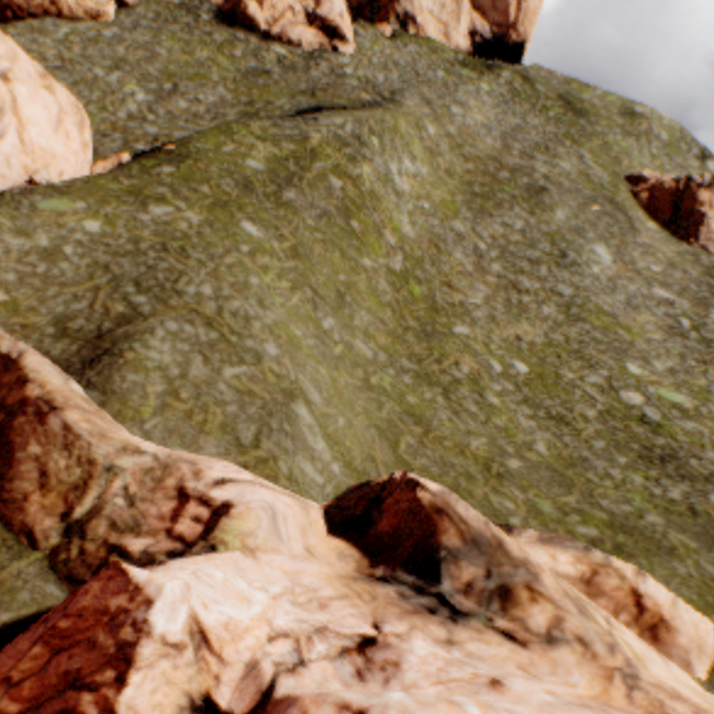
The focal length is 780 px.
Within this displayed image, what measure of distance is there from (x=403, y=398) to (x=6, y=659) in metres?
20.4

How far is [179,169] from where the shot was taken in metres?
38.9

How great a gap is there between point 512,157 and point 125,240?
4273cm

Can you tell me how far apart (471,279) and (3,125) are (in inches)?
982

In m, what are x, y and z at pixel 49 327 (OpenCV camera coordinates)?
(-10.13, -0.84, 25.59)

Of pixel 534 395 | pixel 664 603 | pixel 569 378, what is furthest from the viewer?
pixel 569 378

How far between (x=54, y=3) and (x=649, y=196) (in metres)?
50.2

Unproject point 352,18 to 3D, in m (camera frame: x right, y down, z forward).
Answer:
(-0.72, -31.83, 81.06)

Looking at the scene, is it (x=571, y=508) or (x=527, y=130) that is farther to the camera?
(x=527, y=130)

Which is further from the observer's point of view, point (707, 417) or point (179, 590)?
point (707, 417)

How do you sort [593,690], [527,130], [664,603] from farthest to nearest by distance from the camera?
1. [527,130]
2. [664,603]
3. [593,690]

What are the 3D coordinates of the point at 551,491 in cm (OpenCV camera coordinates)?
(751, 534, 3018)

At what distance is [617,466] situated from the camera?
3318 cm

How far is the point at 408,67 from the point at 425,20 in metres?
10.7

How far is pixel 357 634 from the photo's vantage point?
1573cm

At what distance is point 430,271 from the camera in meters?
43.5

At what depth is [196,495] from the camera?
62.8 ft

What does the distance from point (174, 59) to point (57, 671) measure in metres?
61.0

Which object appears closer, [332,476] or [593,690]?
[593,690]

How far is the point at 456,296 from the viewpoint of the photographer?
142 feet

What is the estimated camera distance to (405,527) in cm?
2125

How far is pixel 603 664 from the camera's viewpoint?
17166 millimetres

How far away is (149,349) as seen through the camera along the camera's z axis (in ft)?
82.4
